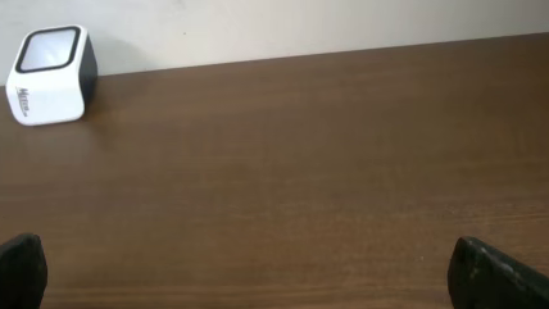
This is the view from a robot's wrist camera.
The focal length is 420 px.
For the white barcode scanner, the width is 111 millimetres.
